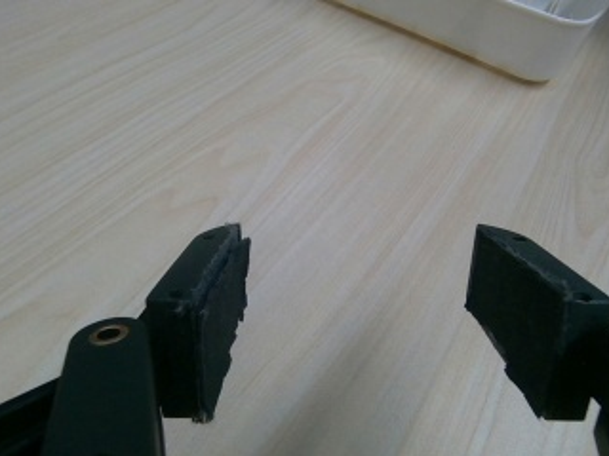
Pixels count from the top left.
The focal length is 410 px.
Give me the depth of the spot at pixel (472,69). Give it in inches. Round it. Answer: 12
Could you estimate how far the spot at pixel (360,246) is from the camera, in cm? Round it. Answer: 20
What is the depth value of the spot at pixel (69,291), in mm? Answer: 179
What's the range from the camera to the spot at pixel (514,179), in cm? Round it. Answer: 23
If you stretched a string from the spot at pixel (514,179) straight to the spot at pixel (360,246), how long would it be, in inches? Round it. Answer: 4
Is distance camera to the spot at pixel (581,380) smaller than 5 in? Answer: Yes.
